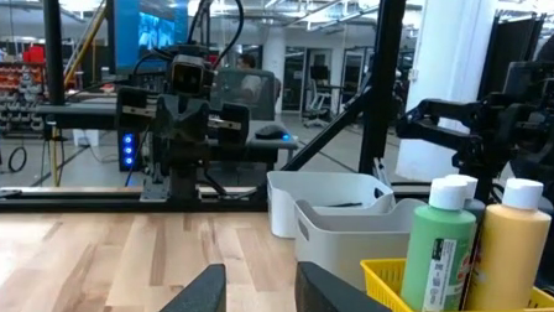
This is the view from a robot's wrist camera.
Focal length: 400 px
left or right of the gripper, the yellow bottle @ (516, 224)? Right.
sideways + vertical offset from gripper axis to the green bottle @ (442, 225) 17.1 cm to the right and 7.2 cm down.
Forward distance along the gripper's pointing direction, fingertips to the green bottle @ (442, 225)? ~21.4 cm.
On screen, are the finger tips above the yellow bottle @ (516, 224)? No.
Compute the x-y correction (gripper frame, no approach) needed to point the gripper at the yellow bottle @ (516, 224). 24.0 cm to the right and 7.4 cm down.
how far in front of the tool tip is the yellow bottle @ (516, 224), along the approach ~22.2 cm.
